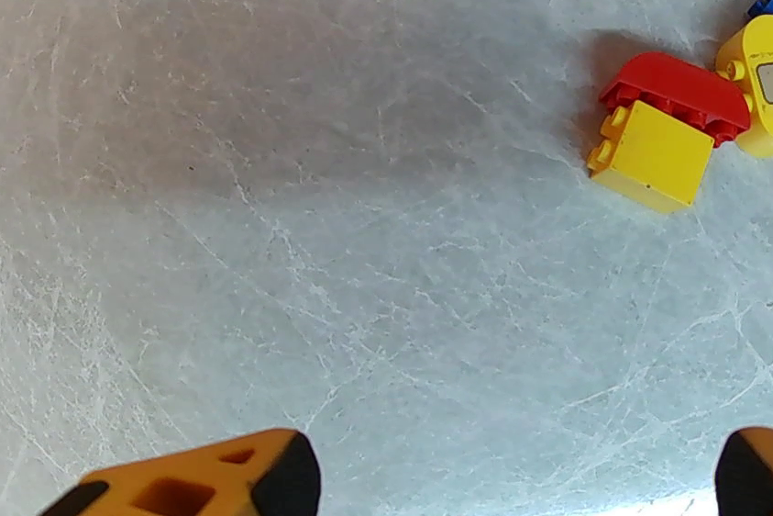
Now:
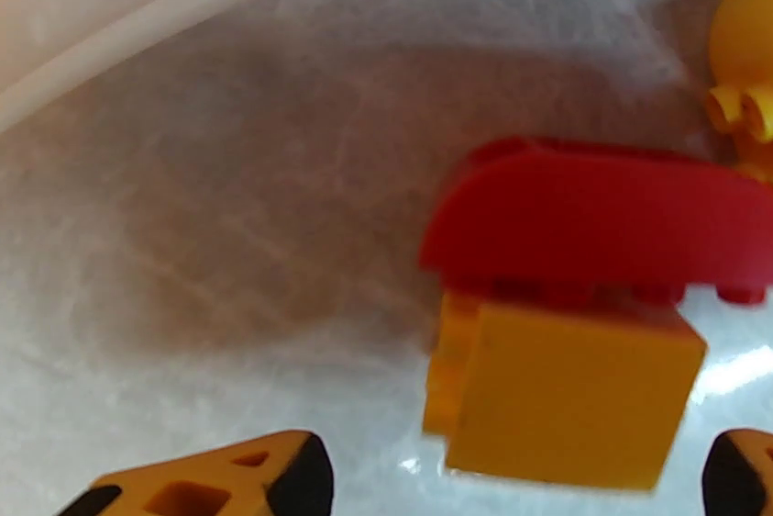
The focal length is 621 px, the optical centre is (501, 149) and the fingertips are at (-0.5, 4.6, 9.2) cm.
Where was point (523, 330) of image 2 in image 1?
[650, 112]
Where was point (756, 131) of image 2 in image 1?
[733, 76]
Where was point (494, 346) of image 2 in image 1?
[639, 115]
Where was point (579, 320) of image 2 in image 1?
[670, 116]
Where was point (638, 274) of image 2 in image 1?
[694, 105]
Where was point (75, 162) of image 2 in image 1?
[425, 35]
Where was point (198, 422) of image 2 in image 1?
[451, 177]
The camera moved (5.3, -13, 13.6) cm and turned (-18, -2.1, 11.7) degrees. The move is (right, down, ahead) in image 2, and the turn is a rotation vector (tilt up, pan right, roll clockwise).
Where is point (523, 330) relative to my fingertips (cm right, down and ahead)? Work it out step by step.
In image 1: (650, 112)
Lens distortion: small
Corrected for the turn = (650, 112) rotated by (18, 2.1, -11.7) degrees = (655, -131)
Shift in y = -131 − 330 = -461 px
Pixels from centre = -131 − 149 = -280 px
Depth = (focal length × move down − pixels from centre × move ahead) ÷ shift = (621 × (-13) − (-280) × 13.6) ÷ (-461) = (-8073 − (-3808)) ÷ (-461) = -4265 ÷ (-461) = 9.3 cm
Right of the camera = (x − centre x) × depth ÷ focal length = (523 − 501) × 9.3 ÷ 621 = 0.3 cm
Down from the camera = (y − centre y) × depth ÷ focal length = (330 − 149) × 9.3 ÷ 621 = 2.7 cm
From the fingertips = (right, down, depth) − fingertips = (0.3, 2.7, 9.3) − (-0.5, 4.6, 9.2) = (0.8, -1.9, 0.1) cm
Between the fingers? maybe
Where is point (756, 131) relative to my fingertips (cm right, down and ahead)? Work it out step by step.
In image 1: (733, 76)
Lens distortion: small
Corrected for the turn = (733, 76) rotated by (18, 2.1, -11.7) degrees = (742, -195)
Shift in y = -195 − 131 = -326 px
Pixels from centre = -195 − 149 = -344 px
Depth = (focal length × move down − pixels from centre × move ahead) ÷ shift = (621 × (-13) − (-344) × 13.6) ÷ (-326) = (-8073 − (-4678.4)) ÷ (-326) = -3394.6 ÷ (-326) = 10.4 cm
Right of the camera ≈ 4.6 cm
Down from the camera ≈ -0.3 cm
From the fingertips = (right, down, depth) − fingertips = (4.6, -0.3, 10.4) − (-0.5, 4.6, 9.2) = (5.1, -4.9, 1.2) cm
Between the fingers? no
